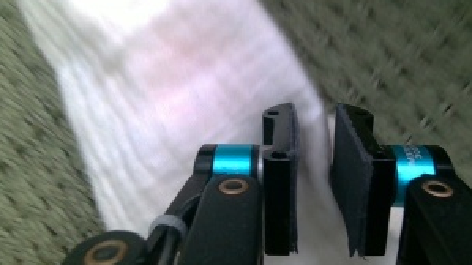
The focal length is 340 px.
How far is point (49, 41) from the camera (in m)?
0.138
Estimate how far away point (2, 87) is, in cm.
13.9
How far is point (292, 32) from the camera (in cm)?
13.3
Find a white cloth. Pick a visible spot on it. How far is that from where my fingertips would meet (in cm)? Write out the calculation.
Where the fingertips would meet: at (310, 139), depth ≈ 11.4 cm
White cloth: at (166, 49), depth ≈ 13.5 cm
Ahead = object depth - fingertip depth = 13.5 - 11.4 = 2.1 cm
Right of the fingertips ≈ -5.5 cm
Down from the fingertips ≈ -3.4 cm
Straight-line distance = √(ahead² + right² + down²) = √(2.1² + (-5.5)² + (-3.4)²) = 6.8 cm
